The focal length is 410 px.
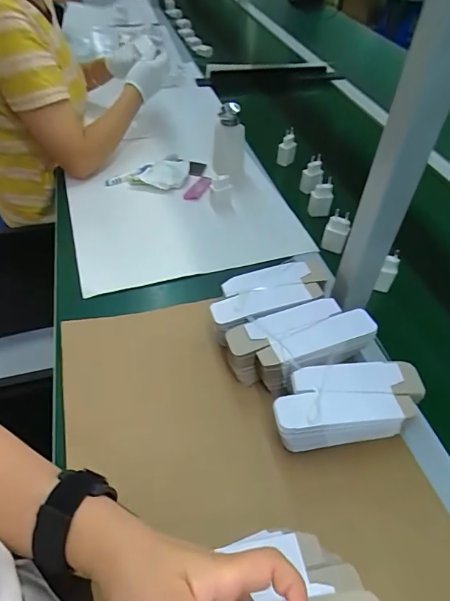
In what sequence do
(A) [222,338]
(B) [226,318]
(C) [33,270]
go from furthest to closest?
(C) [33,270], (A) [222,338], (B) [226,318]

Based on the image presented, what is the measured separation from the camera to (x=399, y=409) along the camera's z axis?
17.58 inches

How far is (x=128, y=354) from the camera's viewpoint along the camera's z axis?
622 mm

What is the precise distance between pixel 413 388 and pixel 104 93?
3.276 ft

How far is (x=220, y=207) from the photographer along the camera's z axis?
2.739 feet

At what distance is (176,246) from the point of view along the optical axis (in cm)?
87.6

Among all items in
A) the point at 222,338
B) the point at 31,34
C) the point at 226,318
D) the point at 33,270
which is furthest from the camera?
the point at 33,270

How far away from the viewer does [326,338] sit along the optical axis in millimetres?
506

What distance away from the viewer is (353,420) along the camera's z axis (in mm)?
438

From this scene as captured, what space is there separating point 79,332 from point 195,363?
0.177 meters

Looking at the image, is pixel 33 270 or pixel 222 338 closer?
pixel 222 338

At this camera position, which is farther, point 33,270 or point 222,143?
point 33,270

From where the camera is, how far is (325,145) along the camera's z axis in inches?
62.98

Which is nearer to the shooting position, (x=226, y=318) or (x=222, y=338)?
(x=226, y=318)

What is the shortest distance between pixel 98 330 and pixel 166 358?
0.109 metres

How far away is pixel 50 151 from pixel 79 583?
0.789m

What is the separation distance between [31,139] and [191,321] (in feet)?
1.751

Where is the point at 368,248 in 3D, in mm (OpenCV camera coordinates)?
(191, -68, 546)

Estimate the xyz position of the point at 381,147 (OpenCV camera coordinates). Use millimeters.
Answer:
(173, -169, 454)

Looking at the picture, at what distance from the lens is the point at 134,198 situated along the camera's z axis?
0.856 m

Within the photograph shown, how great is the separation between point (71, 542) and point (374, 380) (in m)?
0.348

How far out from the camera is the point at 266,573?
0.778ft

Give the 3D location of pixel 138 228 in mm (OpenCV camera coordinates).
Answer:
(-185, -154, 880)
